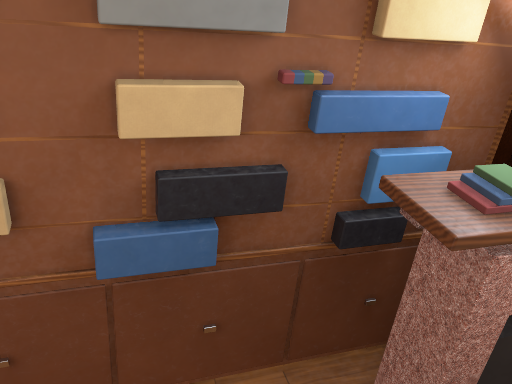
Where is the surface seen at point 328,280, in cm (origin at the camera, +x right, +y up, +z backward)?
(42.1, -51.4, -265.4)

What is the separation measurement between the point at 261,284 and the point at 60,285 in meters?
1.014

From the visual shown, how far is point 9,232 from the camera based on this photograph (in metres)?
1.918

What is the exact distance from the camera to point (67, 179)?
74.34 inches

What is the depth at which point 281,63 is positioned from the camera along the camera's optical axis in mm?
1941

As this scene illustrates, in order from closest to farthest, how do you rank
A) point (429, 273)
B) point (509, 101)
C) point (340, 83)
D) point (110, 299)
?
point (429, 273), point (340, 83), point (110, 299), point (509, 101)

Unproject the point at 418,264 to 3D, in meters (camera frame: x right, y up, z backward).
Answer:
(0.705, -0.314, -1.982)

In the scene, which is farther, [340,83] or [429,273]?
[340,83]

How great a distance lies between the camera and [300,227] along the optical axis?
241.2 centimetres

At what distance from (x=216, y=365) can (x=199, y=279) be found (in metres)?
0.677

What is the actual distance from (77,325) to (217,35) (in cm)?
152.8

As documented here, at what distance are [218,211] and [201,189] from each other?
0.485 ft

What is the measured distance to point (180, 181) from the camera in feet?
6.455

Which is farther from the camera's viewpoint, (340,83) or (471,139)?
(471,139)

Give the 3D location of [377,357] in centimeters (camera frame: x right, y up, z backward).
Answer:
(82.7, -112.6, -311.0)

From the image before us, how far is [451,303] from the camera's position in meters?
1.808

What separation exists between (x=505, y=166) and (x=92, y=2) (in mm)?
1631

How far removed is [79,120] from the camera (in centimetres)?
179.0

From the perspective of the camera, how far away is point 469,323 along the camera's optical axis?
5.723 ft

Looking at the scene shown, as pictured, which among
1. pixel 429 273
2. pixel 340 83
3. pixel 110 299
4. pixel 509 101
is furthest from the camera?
pixel 509 101

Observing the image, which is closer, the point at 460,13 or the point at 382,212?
the point at 460,13

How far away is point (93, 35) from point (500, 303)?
182.3 cm

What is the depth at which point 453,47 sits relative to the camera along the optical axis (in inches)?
85.67
